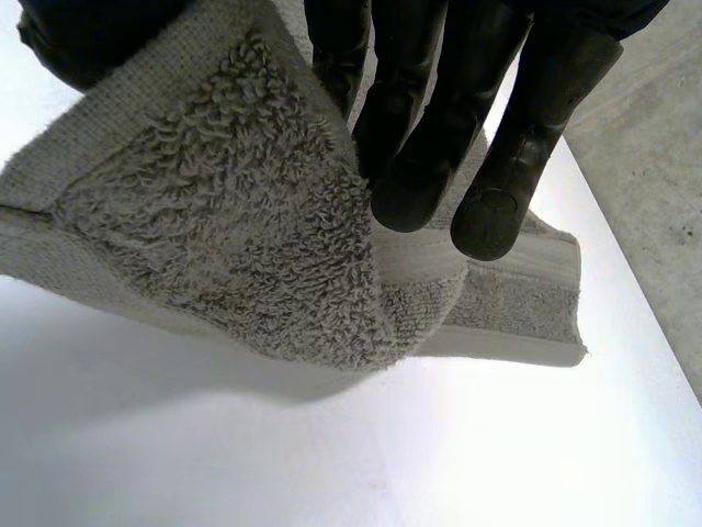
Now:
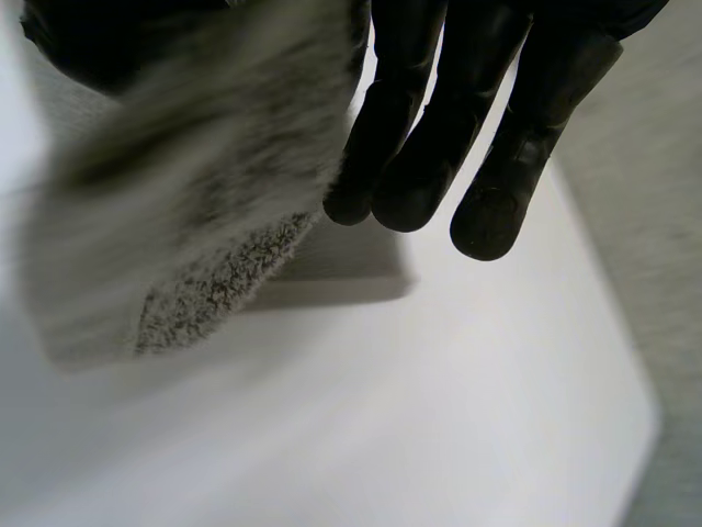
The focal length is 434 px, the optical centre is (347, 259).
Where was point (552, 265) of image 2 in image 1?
[663, 412]
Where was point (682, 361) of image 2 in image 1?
out of view
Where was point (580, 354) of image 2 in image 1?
out of view
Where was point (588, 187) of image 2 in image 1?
[685, 319]
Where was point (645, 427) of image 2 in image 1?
out of view
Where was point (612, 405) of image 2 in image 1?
out of view
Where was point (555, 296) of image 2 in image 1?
[675, 454]
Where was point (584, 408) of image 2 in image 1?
out of view
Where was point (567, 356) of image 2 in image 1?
out of view
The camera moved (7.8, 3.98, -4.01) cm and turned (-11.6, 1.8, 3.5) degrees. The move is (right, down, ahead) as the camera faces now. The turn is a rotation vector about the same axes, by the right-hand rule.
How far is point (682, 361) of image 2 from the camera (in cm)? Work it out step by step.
Match in image 1: out of view, so can't triangulate
Depth ≈ 57.4 cm
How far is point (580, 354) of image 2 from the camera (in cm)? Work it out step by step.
Match in image 1: out of view, so can't triangulate
Depth ≈ 50.2 cm
